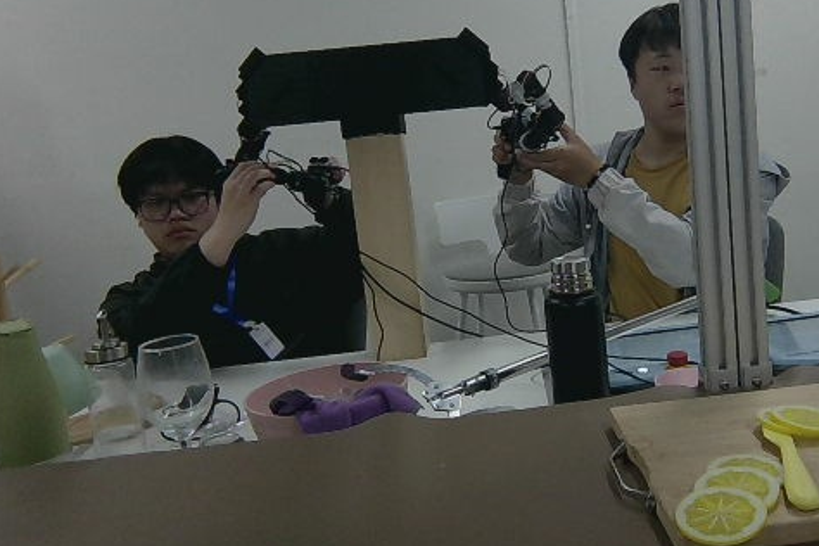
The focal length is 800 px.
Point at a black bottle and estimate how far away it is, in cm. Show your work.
Position in the image: (574, 306)
Opposite edges: (547, 331), (603, 327)
Apparent size = √((603 - 547)² + (331 - 327)²) = 56 px
Real size ≈ 6.5 cm
Depth = focal length × real size / apparent size = 800 × 6.5 / 56 = 92.9 cm
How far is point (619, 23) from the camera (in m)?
2.65
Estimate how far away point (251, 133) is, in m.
1.39
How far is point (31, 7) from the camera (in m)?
2.49
